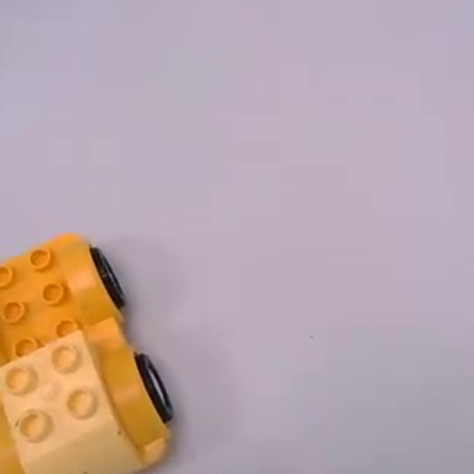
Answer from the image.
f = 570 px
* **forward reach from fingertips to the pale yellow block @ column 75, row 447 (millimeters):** 56
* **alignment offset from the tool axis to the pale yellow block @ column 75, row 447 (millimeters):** 51 to the left, 68 down
